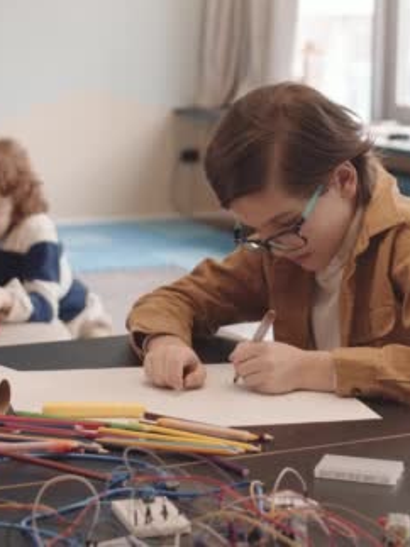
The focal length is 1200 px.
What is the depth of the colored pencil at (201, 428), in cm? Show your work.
Edges: (155, 420), (262, 439)
Physical span across the view ≈ 12.0 cm
Span in pixels = √((262 - 155)² + (439 - 420)²) = 109 px
Depth = focal length · physical span / span in pixels = 1200 · 12.0 / 109 = 132.1 cm
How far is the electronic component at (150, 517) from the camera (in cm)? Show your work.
Edges: (110, 502), (190, 529)
Physical span across the view ≈ 7.5 cm
Span in pixels = √((190 - 110)² + (529 - 502)²) = 84 px
Depth = focal length · physical span / span in pixels = 1200 · 7.5 / 84 = 107.1 cm
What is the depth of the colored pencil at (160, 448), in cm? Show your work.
Edges: (96, 441), (243, 452)
Physical span across the view ≈ 15.5 cm
Span in pixels = √((243 - 96)² + (452 - 441)²) = 147 px
Depth = focal length · physical span / span in pixels = 1200 · 15.5 / 147 = 126.5 cm
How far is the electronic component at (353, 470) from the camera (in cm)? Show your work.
Edges: (315, 466), (403, 474)
Physical span across the view ≈ 8.8 cm
Span in pixels = √((403 - 315)² + (474 - 466)²) = 88 px
Depth = focal length · physical span / span in pixels = 1200 · 8.8 / 88 = 120.0 cm
